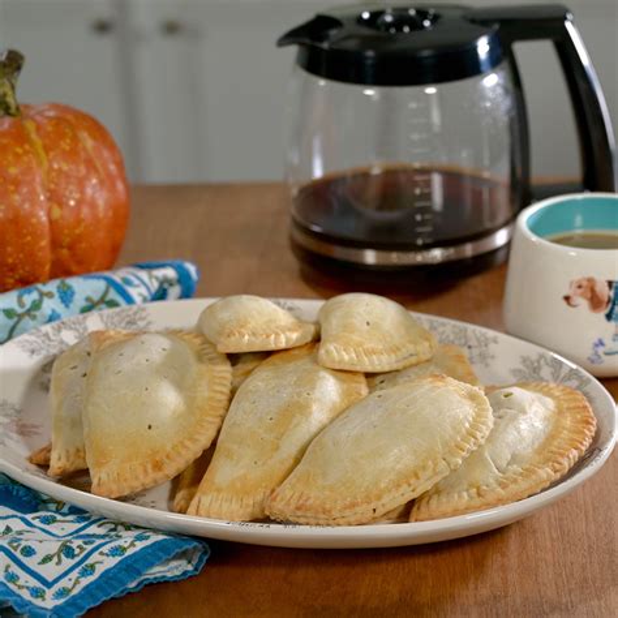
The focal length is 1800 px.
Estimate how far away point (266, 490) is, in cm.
89.8
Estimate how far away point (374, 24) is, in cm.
119.6
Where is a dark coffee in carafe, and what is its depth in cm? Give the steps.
Pixel: (402, 205)
Opposite edges: (292, 207), (511, 205)
Apparent span = √((511 - 292)² + (207 - 205)²) = 219 px
Actual span ≈ 15.0 cm
Distance from the camera = focal length · actual span / apparent span = 1800 · 15.0 / 219 = 123.3 cm
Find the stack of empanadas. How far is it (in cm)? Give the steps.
Pixel: (305, 419)
Opposite edges: (51, 403), (591, 434)
Apparent span = √((591 - 51)² + (434 - 403)²) = 541 px
Actual span ≈ 27.9 cm
Distance from the camera = focal length · actual span / apparent span = 1800 · 27.9 / 541 = 92.8 cm
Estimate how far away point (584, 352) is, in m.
1.064
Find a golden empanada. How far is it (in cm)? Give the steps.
Pixel: (383, 451)
Opposite edges: (271, 516), (485, 397)
Apparent span = √((485 - 271)² + (516 - 397)²) = 245 px
Actual span ≈ 12.1 cm
Distance from the camera = focal length · actual span / apparent span = 1800 · 12.1 / 245 = 88.9 cm
